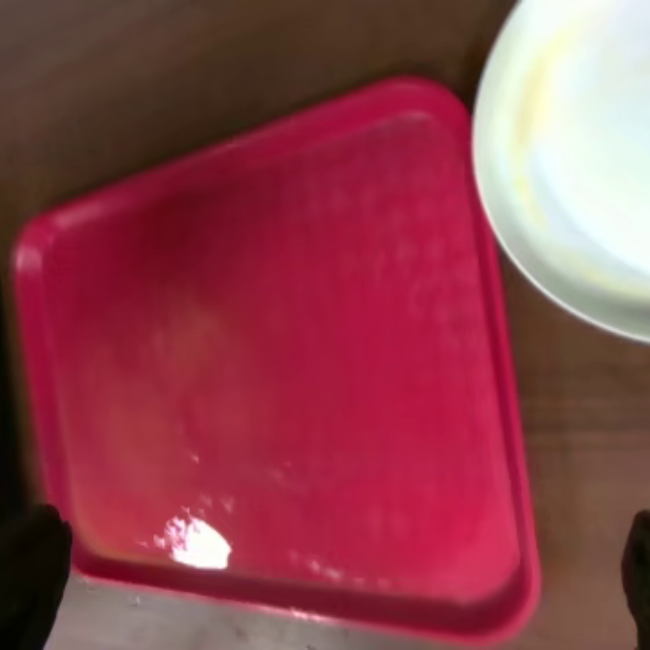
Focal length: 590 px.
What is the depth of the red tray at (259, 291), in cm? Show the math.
True span ≈ 30.7 cm
Edges: (236, 139), (304, 613)
Span in the image = √((304 − 236)² + (613 − 139)²) = 479 px
Distance = focal length × true span ÷ span in the image = 590 × 30.7 ÷ 479 = 37.8 cm
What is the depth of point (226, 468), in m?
0.41
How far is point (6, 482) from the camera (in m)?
0.52
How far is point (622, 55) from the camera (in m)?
0.26
